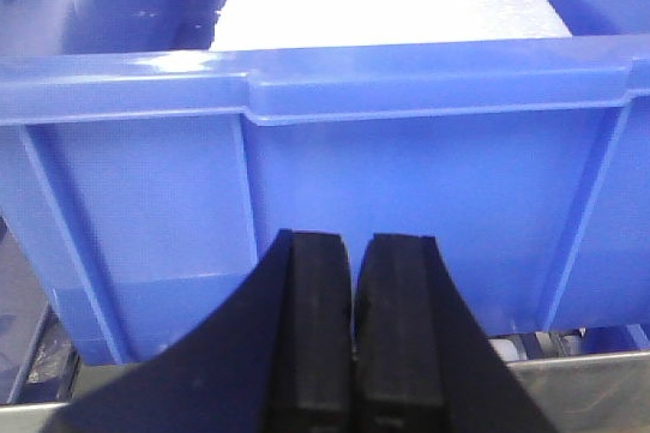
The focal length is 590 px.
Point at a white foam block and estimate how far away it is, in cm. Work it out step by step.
Pixel: (387, 8)
Opposite edges: (219, 11), (547, 0)
Apparent span = sqrt((547 - 219)**2 + (11 - 0)**2) = 328 px
True span ~ 25.4 cm
Distance from the camera = focal length * true span / apparent span = 590 * 25.4 / 328 = 45.7 cm
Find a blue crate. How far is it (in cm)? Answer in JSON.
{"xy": [363, 172], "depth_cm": 22.7}
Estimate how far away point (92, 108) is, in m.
0.185
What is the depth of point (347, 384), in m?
0.079
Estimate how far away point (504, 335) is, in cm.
29.9
